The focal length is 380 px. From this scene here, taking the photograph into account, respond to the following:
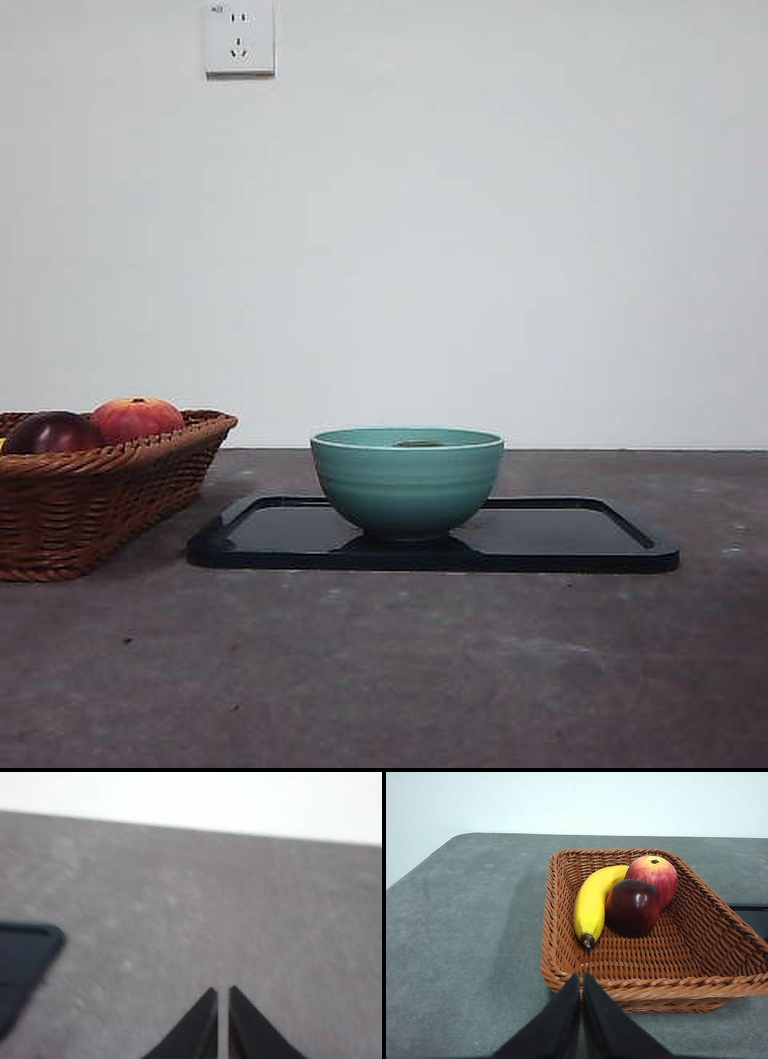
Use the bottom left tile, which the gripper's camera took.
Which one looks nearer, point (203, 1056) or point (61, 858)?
point (203, 1056)

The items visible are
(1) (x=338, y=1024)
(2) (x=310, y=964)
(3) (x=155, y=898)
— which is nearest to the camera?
(1) (x=338, y=1024)

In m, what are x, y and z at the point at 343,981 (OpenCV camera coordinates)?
(0.157, 0.068, 0.385)

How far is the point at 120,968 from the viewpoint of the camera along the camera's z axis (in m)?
0.385

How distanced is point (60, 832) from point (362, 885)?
50.9 centimetres

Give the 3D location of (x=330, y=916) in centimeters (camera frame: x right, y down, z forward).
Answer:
(18.3, 0.1, 49.3)

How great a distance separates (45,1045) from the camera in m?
0.306

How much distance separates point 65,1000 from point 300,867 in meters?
0.426

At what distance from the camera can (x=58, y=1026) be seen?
0.322 m

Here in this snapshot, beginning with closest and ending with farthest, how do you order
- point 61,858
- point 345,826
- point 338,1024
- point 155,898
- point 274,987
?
point 338,1024, point 274,987, point 155,898, point 61,858, point 345,826

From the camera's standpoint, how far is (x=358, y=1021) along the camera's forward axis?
340 millimetres

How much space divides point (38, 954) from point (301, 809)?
0.528m

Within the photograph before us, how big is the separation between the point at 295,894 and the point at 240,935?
0.456 feet

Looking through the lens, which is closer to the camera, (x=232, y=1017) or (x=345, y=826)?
(x=232, y=1017)

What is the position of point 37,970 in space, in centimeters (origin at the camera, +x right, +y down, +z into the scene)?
(-14.1, 5.1, 36.8)

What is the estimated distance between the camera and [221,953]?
0.413 m

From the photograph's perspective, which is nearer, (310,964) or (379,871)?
(310,964)

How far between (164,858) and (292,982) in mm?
316

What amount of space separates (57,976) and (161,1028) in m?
0.117

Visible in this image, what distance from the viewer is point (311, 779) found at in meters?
0.671

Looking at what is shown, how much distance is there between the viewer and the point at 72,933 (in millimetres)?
429

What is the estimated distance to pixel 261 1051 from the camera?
0.269 feet

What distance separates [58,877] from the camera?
1.751ft
